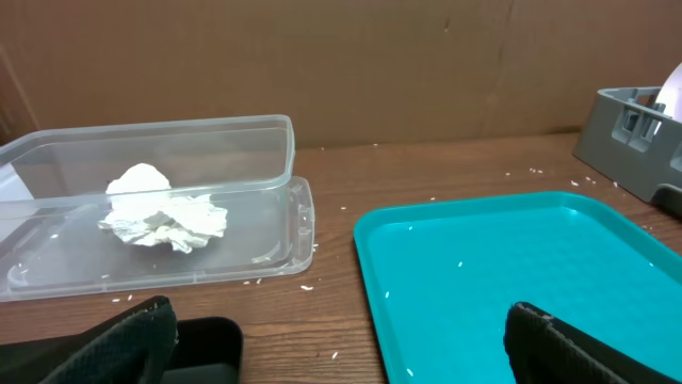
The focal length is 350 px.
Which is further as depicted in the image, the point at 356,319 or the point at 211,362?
the point at 356,319

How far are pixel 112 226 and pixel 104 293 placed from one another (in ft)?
0.265

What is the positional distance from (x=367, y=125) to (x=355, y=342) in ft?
1.328

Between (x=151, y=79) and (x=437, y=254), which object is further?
(x=151, y=79)

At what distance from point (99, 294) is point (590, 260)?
1.585 feet

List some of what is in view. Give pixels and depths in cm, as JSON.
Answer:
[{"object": "brown cardboard wall", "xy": [319, 59], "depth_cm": 53.9}]

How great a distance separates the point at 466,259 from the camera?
1.158ft

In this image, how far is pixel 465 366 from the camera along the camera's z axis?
25.5 centimetres

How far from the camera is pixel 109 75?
1.733 feet

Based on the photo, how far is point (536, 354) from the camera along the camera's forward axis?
8.2 cm

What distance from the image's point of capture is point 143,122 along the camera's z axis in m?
0.570

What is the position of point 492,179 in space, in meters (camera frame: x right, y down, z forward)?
(0.218, -0.020, 0.500)

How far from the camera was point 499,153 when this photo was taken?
0.575 metres

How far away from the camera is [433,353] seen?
0.264 m

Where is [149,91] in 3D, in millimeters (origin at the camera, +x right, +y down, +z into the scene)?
(-306, -162, 545)

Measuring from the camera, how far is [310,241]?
0.382 metres

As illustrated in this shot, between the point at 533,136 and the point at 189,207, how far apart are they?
60.2 centimetres

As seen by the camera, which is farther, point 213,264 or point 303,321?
point 213,264
